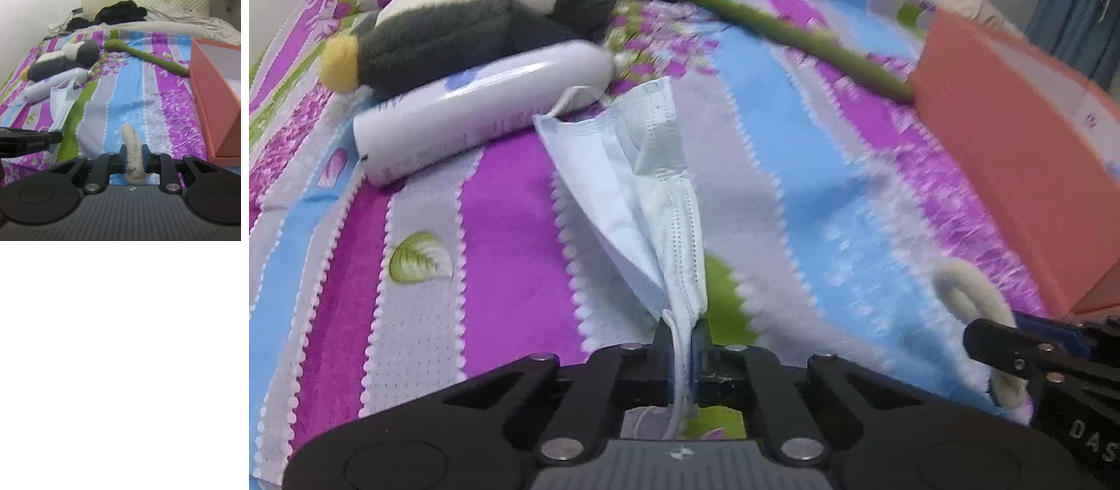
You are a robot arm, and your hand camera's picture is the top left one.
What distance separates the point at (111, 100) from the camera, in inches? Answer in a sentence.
The z-distance from the camera to the point at (111, 100) is 12.3 inches.
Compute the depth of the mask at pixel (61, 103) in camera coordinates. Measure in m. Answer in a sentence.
The range from the camera to the mask at pixel (61, 103) is 0.268 meters.
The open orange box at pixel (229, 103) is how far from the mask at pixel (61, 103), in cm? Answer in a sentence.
A string stretched from the mask at pixel (61, 103) to the open orange box at pixel (229, 103) would measure 28.6 centimeters.
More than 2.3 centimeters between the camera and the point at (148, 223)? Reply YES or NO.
YES
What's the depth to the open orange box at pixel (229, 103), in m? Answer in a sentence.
The estimated depth of the open orange box at pixel (229, 103) from the camera is 0.118 meters.
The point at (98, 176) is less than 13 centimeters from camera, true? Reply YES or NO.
YES
